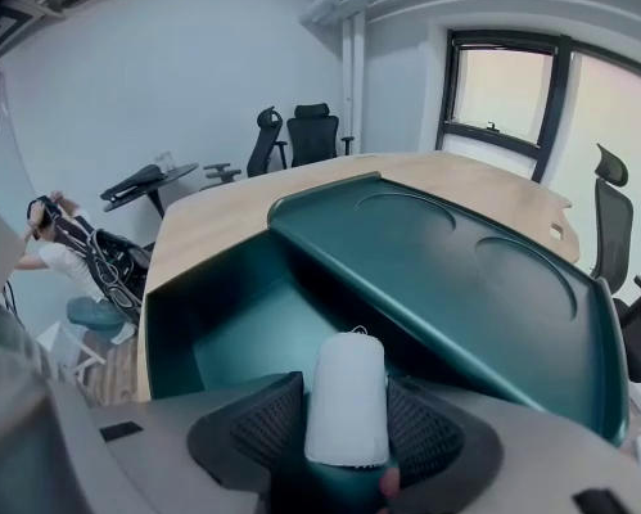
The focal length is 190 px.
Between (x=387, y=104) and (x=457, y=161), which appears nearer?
(x=457, y=161)

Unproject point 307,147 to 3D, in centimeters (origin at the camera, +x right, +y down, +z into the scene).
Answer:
(-14.5, -108.7, 179.7)

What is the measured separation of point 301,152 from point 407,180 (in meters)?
1.665

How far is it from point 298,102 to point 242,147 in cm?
71.1

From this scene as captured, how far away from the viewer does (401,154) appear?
728mm

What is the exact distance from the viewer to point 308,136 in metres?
1.768

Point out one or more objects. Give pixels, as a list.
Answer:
- green box (221, 316)

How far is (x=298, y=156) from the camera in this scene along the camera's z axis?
5.929 ft

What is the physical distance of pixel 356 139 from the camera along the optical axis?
71.26 inches

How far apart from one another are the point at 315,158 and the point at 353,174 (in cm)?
157.1

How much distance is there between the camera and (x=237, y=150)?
1700mm

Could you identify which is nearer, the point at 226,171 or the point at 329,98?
the point at 226,171

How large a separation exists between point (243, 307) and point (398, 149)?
6.378 feet

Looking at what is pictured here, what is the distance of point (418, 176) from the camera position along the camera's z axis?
459 mm

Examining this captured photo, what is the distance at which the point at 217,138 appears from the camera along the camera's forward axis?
1.565m

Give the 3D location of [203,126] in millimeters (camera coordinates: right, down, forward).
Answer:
(-1072, -1178, 1469)

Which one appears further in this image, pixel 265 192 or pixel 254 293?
pixel 265 192

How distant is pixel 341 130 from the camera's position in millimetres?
1872
